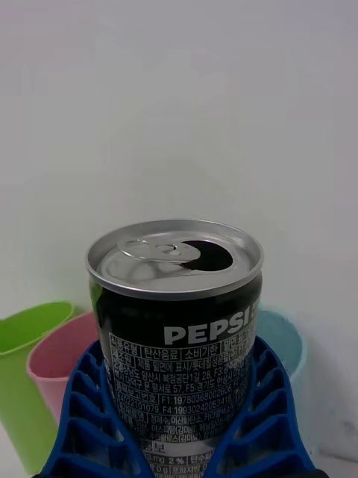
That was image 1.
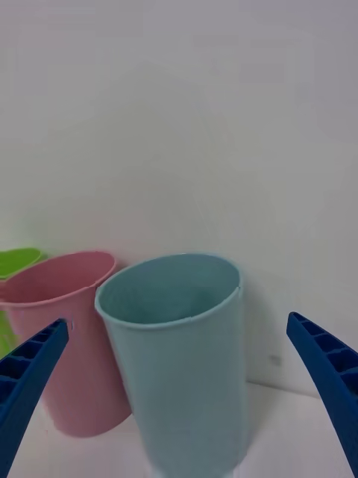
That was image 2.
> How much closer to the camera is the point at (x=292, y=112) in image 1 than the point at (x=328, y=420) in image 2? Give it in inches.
3.6in
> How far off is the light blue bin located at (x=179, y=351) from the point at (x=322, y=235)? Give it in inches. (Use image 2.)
8.3in
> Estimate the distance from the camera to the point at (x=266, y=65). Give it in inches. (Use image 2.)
12.1in
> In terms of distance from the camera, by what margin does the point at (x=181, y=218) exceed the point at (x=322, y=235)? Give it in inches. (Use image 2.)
2.8in
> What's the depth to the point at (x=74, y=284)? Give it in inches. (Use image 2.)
19.3in
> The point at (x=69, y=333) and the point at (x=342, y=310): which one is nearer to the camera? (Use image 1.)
The point at (x=342, y=310)
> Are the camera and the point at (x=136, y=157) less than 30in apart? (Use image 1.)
Yes
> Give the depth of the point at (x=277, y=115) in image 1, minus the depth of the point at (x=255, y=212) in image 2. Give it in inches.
-3.0in
